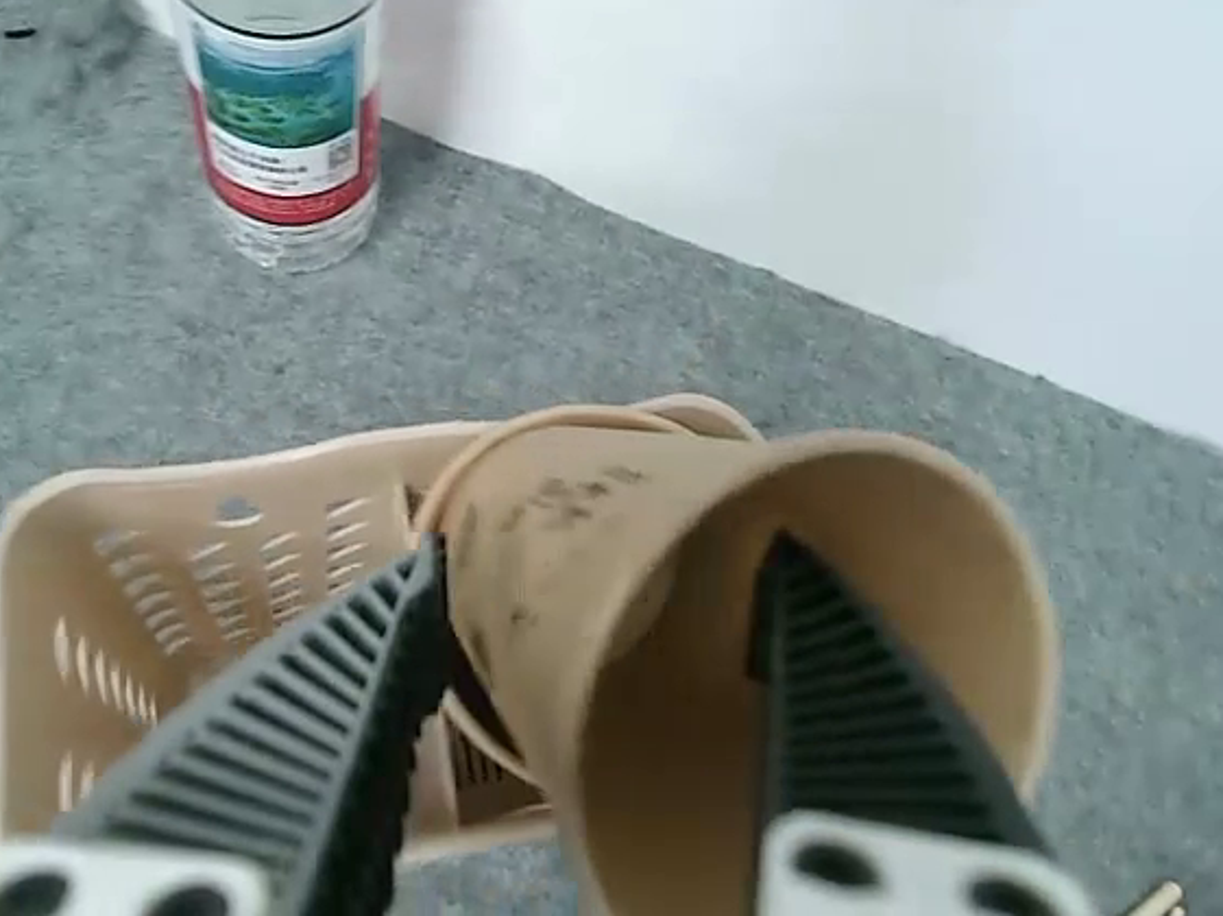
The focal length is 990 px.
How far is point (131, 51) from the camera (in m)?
0.397
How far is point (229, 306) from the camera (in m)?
0.359
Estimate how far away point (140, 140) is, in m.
0.382
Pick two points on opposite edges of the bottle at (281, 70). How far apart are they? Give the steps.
Actual span ≈ 5.7 cm
Edge pixels: (186, 70), (378, 70)
Apparent span = 378 - 186 = 192 px
